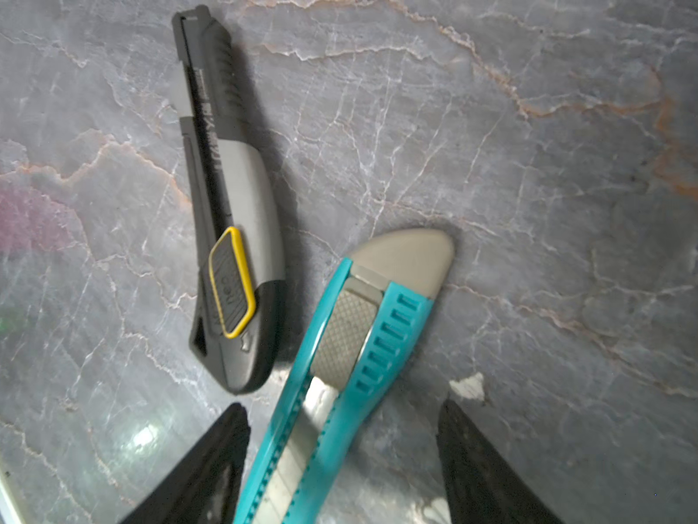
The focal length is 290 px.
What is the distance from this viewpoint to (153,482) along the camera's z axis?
0.430 ft

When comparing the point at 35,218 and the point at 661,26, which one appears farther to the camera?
the point at 35,218

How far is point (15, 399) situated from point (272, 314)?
0.176 m

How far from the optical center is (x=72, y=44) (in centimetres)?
15.9

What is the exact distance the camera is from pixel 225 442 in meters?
0.080

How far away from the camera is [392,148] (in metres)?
0.111

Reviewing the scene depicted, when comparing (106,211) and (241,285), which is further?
(106,211)

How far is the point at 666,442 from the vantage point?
0.089 meters

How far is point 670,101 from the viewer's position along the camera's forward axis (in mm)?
91

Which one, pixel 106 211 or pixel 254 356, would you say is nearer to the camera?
pixel 254 356

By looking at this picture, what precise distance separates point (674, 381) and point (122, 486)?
0.214 meters

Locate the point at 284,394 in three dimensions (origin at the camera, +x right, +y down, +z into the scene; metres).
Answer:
(-0.023, 0.044, 0.106)

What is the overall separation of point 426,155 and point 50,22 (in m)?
0.237

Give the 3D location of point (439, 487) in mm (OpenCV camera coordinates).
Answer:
(30, 71, 102)

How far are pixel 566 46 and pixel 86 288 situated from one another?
0.228 m

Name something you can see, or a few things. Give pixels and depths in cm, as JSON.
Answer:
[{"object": "teal knife", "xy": [349, 354], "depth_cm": 9.7}, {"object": "black knife", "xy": [236, 213], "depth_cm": 10.4}, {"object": "table", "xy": [547, 181], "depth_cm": 9.8}]

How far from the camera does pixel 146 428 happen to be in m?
0.134

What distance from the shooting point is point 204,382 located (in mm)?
127
